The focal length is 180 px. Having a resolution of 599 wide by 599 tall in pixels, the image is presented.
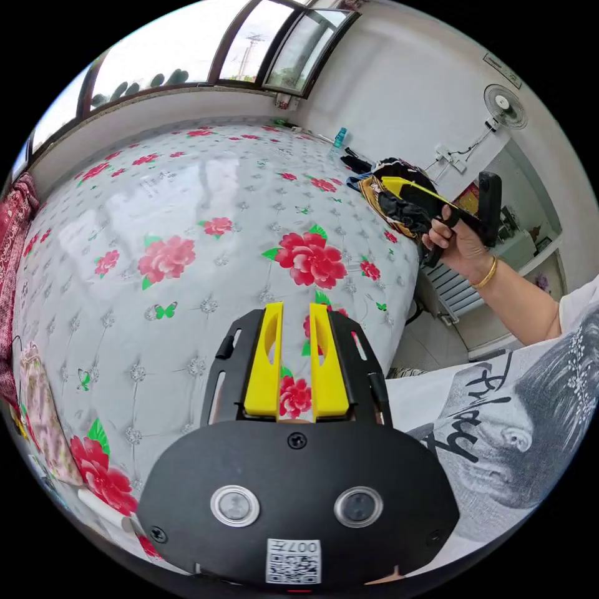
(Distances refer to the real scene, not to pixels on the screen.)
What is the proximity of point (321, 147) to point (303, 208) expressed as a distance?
1108 mm

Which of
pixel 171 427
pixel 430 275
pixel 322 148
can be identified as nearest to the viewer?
pixel 171 427

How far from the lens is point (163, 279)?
0.27 meters

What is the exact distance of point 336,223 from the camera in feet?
1.72

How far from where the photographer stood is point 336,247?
46.2 cm

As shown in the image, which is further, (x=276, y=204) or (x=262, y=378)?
(x=276, y=204)

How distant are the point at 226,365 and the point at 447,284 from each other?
207.1 cm

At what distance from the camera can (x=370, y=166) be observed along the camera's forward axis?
946mm

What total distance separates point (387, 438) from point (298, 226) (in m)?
0.49

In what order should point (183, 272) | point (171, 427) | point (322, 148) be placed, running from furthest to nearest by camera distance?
point (322, 148), point (183, 272), point (171, 427)

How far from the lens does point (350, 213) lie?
1.948ft

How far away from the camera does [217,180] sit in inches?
17.97

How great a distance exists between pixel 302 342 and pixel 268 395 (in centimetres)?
25.1

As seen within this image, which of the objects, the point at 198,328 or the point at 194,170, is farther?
the point at 194,170

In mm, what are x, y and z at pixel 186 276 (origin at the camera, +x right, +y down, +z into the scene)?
(-225, -55, 295)

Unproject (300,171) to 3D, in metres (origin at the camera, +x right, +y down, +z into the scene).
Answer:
(-0.010, -0.607, 0.665)

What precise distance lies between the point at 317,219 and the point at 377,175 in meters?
0.73

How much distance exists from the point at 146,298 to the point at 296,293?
0.976ft

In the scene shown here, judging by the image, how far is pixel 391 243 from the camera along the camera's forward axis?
0.60 meters

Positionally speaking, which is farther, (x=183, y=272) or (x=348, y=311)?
(x=348, y=311)

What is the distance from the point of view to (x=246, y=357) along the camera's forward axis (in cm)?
7.9

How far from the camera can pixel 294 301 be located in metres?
0.34

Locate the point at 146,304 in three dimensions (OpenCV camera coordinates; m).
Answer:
(-0.285, 0.000, 0.244)
